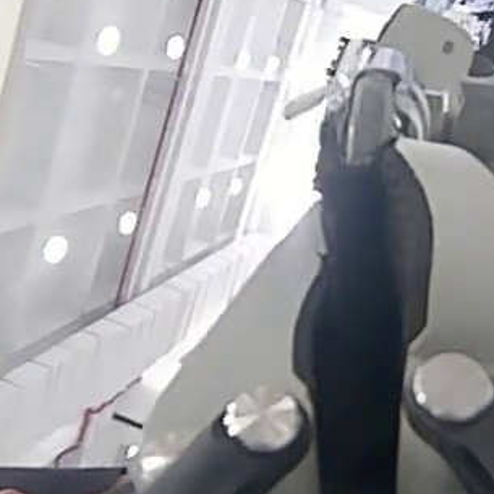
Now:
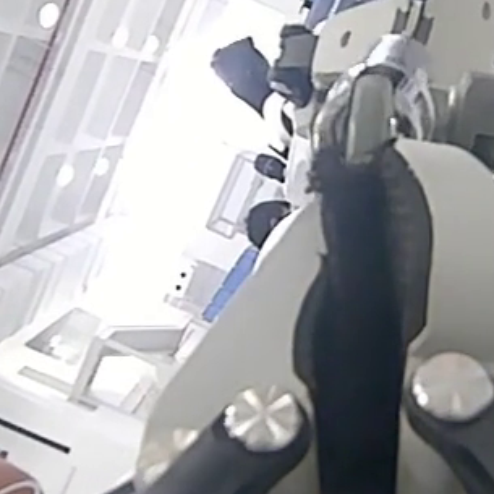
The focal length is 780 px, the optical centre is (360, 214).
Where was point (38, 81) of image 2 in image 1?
[170, 111]
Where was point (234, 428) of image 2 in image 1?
on the gripper
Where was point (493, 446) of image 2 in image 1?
on the gripper
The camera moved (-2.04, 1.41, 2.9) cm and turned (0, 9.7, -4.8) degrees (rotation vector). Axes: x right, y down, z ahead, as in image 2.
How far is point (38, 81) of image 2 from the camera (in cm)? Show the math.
Match in image 1: (170, 111)
Lens distortion: too large to triangulate
Estimated depth ≈ 592.6 cm
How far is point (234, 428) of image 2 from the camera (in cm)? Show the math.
Match in image 1: it moves with the camera, so can't triangulate
Estimated depth ≈ 8.5 cm
